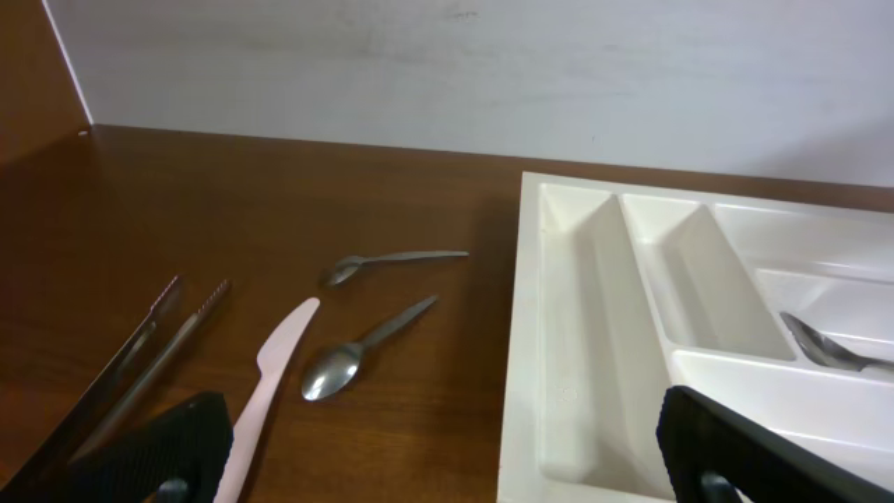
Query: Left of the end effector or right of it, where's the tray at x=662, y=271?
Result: Right.
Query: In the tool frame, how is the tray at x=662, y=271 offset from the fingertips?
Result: Right 197 millimetres, down 126 millimetres, forward 295 millimetres.
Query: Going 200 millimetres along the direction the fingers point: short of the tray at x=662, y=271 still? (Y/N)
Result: Y
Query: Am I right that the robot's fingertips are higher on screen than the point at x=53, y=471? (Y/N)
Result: Y.
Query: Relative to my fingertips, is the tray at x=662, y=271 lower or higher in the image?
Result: Higher.
